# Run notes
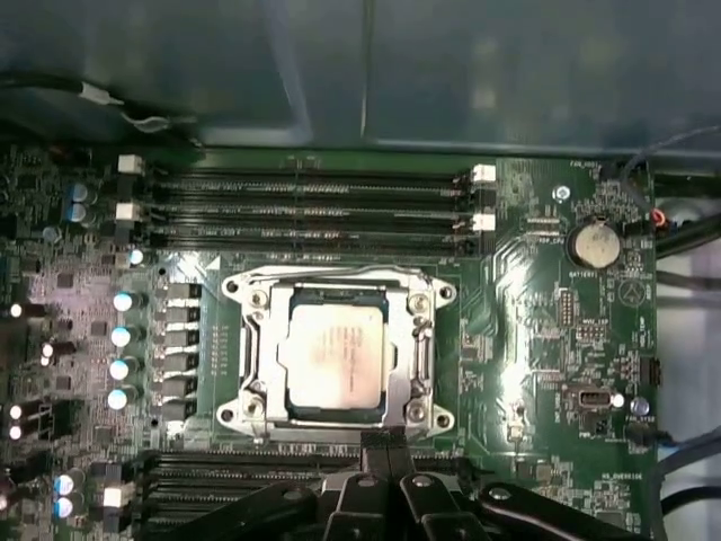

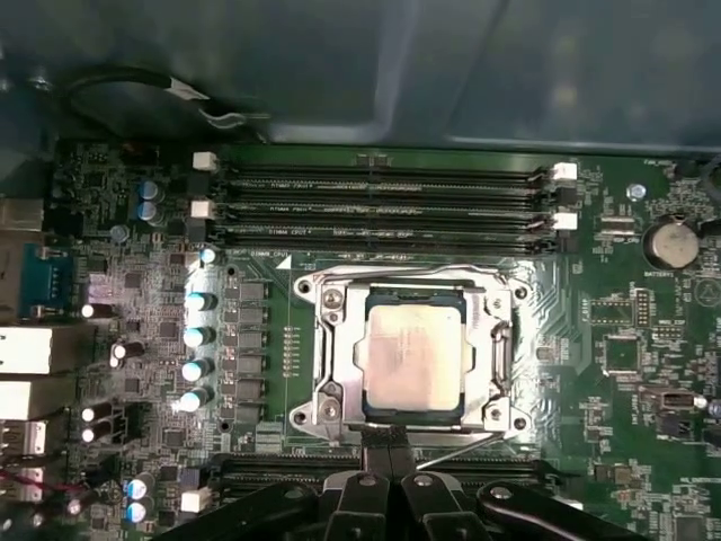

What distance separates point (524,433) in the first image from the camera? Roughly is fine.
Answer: approx. 20 centimetres
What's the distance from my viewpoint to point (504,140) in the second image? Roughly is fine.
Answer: approx. 19 centimetres
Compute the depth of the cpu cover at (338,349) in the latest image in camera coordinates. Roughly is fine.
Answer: approx. 19 centimetres
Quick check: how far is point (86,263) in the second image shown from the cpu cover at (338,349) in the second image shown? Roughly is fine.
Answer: approx. 12 centimetres
